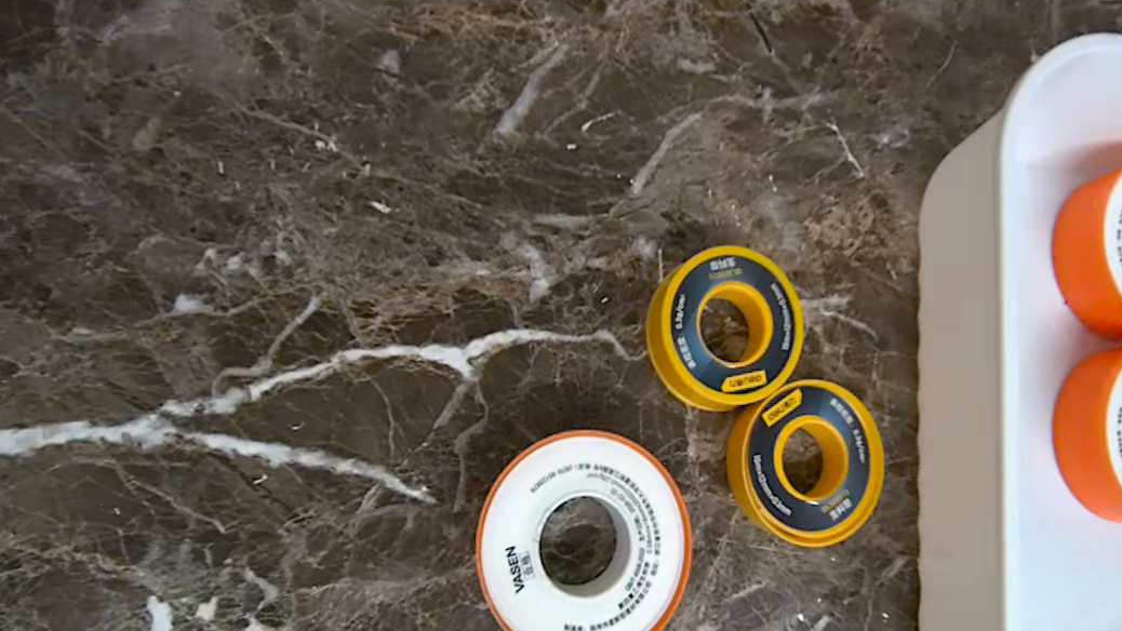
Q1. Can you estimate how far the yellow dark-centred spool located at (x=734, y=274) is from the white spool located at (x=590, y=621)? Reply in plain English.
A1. The estimated distance from the yellow dark-centred spool located at (x=734, y=274) to the white spool located at (x=590, y=621) is 12.4 centimeters.

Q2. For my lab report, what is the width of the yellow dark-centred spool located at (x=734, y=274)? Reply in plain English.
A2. Side to side, the width of the yellow dark-centred spool located at (x=734, y=274) is about 5.9 centimeters.

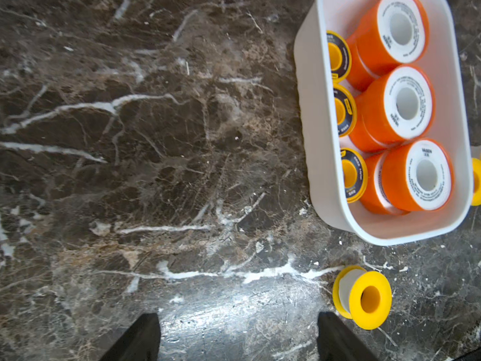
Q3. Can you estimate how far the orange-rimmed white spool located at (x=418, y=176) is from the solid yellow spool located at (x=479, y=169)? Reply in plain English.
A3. The estimated distance from the orange-rimmed white spool located at (x=418, y=176) to the solid yellow spool located at (x=479, y=169) is 12.9 centimeters.

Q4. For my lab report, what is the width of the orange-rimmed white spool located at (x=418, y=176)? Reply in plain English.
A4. Side to side, the width of the orange-rimmed white spool located at (x=418, y=176) is about 7.7 centimeters.

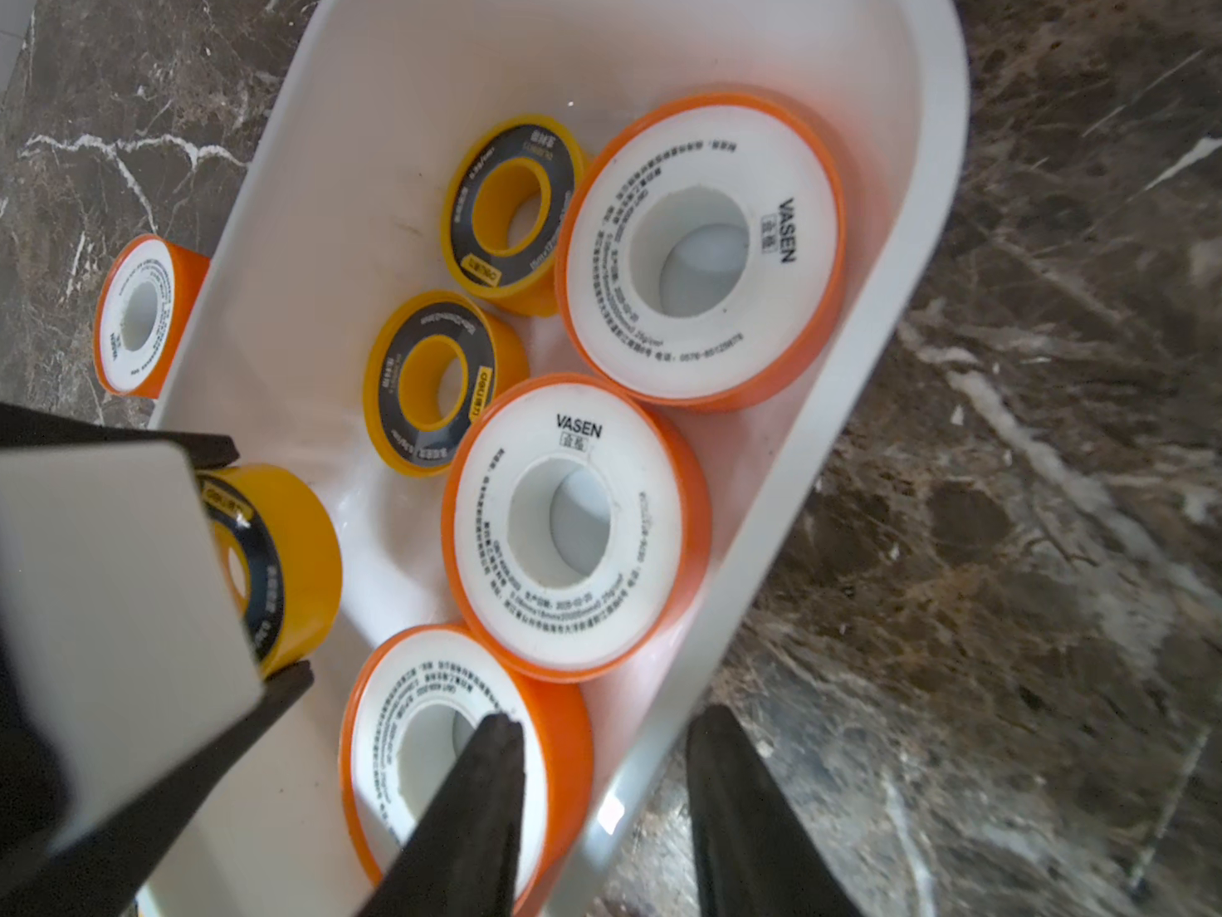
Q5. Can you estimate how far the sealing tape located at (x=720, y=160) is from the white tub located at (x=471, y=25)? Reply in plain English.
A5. The estimated distance from the sealing tape located at (x=720, y=160) to the white tub located at (x=471, y=25) is 8.5 centimeters.

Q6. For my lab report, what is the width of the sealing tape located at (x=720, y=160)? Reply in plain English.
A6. Side to side, the width of the sealing tape located at (x=720, y=160) is about 7.2 centimeters.

